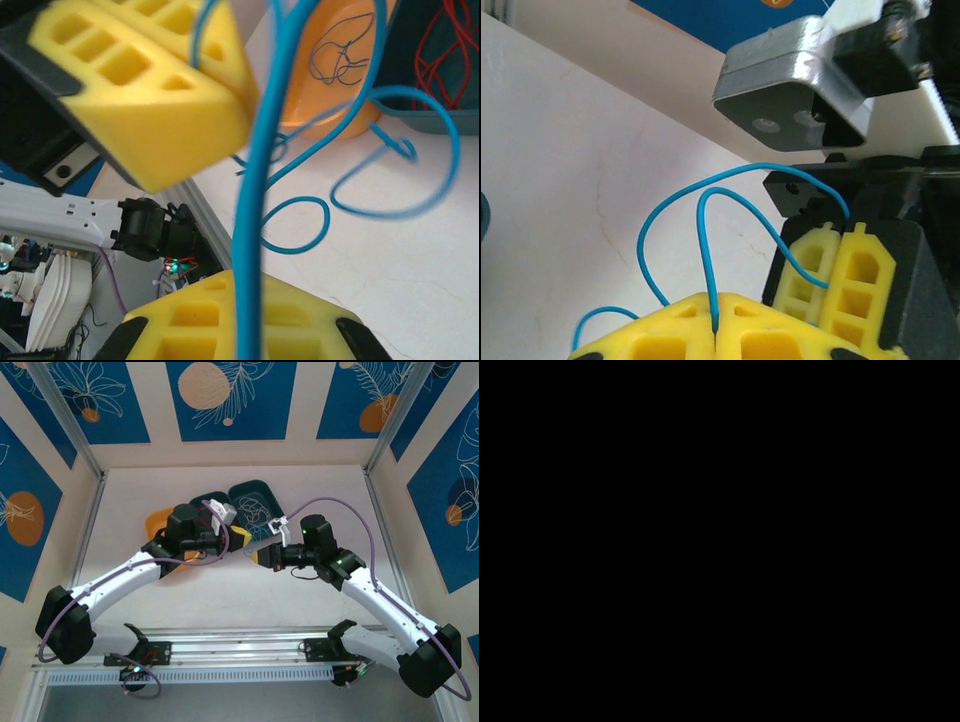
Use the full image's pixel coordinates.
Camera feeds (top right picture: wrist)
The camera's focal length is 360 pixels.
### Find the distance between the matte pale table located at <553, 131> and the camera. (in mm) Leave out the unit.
499

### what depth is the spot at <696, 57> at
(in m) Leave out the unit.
0.652

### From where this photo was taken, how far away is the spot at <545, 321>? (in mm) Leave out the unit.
322

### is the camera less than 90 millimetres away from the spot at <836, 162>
no

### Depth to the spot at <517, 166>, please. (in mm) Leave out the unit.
429

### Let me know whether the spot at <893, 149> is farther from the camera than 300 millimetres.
no

